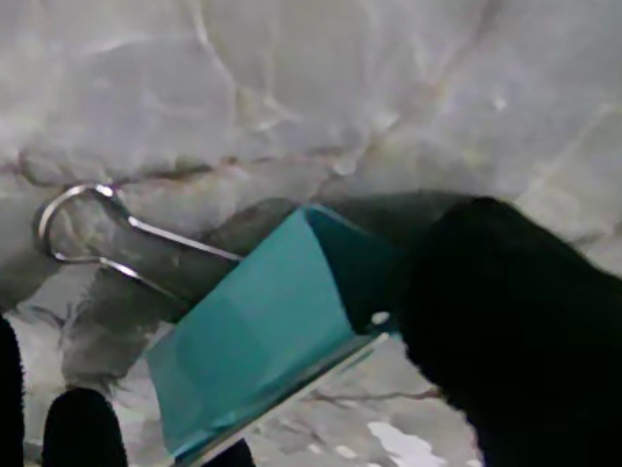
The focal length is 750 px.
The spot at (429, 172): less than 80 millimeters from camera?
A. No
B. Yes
A
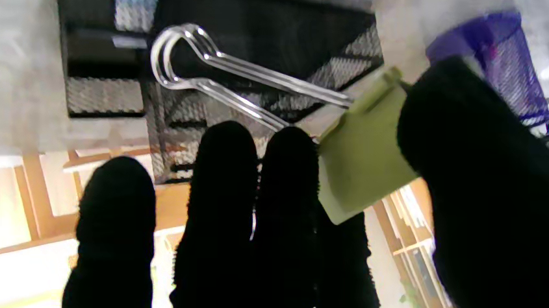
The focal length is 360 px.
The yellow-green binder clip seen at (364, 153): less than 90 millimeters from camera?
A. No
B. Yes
A
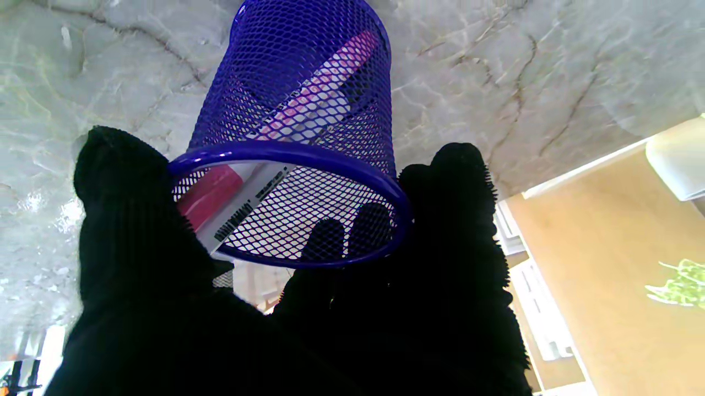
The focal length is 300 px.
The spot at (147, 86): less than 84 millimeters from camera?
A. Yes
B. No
B
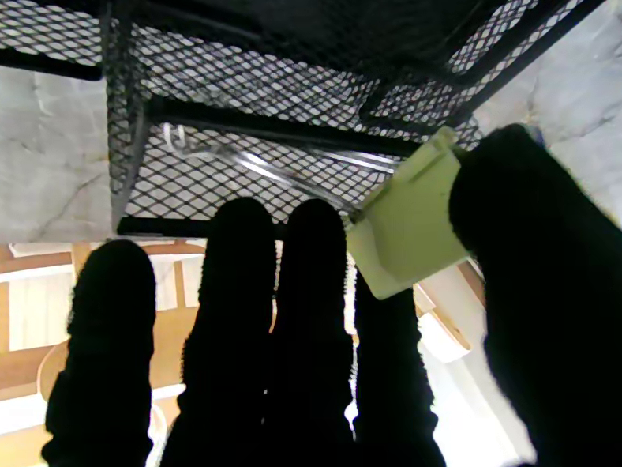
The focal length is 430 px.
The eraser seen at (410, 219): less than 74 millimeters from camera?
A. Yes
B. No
B
